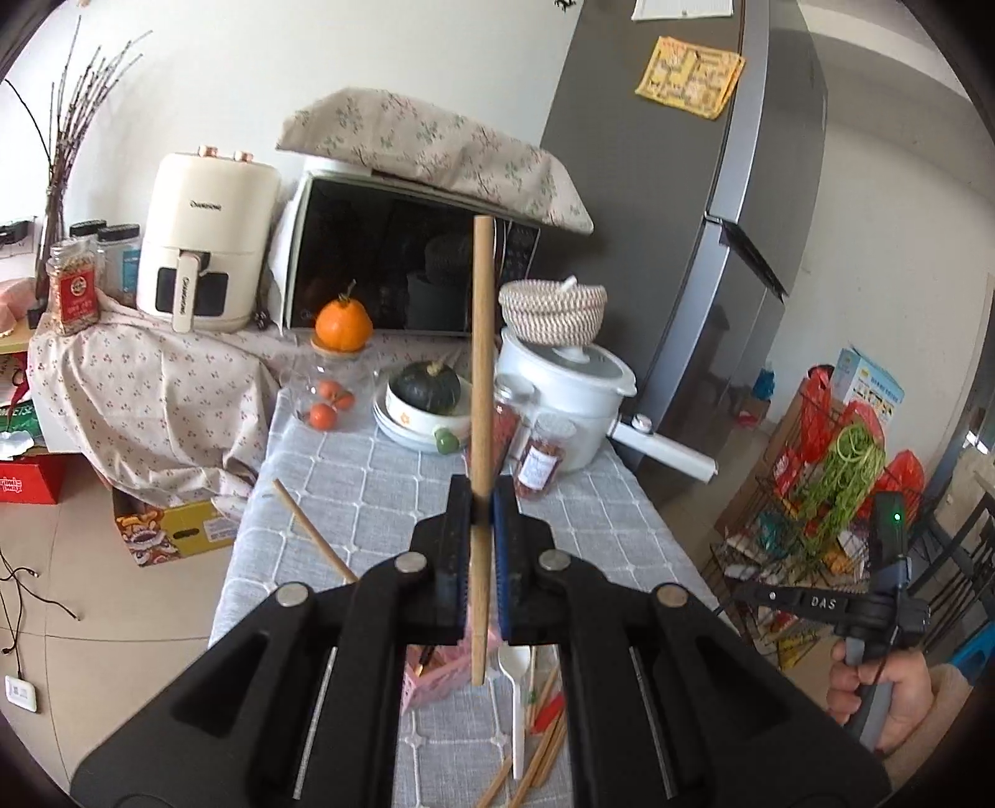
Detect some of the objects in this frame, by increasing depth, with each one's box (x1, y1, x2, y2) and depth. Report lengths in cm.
1. pink plastic basket: [401, 627, 501, 713]; 21.5 cm
2. white plastic spoon: [497, 644, 532, 780]; 30.3 cm
3. white air fryer: [137, 146, 279, 333]; 43.1 cm
4. orange pumpkin: [315, 281, 373, 353]; 48.6 cm
5. glass spice jar: [514, 412, 576, 500]; 50.8 cm
6. white electric pot: [496, 328, 717, 482]; 53.1 cm
7. red tomato: [308, 403, 337, 431]; 53.3 cm
8. woven basket: [499, 280, 608, 346]; 55.6 cm
9. dark green pumpkin: [390, 361, 461, 415]; 56.4 cm
10. black microwave oven: [267, 171, 540, 334]; 58.6 cm
11. red tomato: [317, 380, 343, 401]; 59.2 cm
12. gray refrigerator: [534, 0, 826, 456]; 61.5 cm

